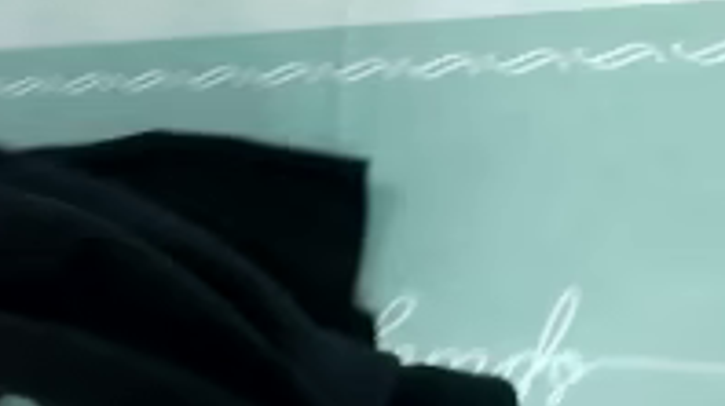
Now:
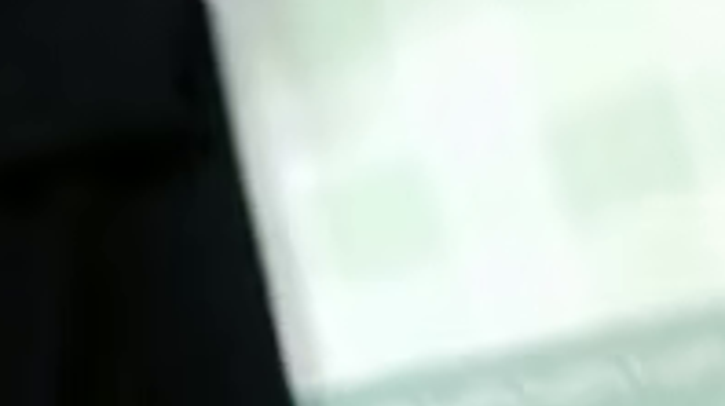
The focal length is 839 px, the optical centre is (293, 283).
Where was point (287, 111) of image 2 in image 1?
out of view
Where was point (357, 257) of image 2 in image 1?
out of view
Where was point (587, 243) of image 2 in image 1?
out of view
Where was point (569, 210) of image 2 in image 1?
out of view
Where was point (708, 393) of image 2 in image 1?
out of view
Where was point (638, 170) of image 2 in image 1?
out of view
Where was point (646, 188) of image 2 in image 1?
out of view
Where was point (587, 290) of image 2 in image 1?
out of view
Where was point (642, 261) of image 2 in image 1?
out of view
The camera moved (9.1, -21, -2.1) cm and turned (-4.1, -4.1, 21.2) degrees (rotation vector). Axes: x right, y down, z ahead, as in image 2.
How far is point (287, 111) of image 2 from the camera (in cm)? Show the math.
Same point in image 1: out of view, so can't triangulate
Depth ≈ 31.4 cm
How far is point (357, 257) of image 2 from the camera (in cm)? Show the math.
Same point in image 1: out of view, so can't triangulate
Depth ≈ 31.9 cm
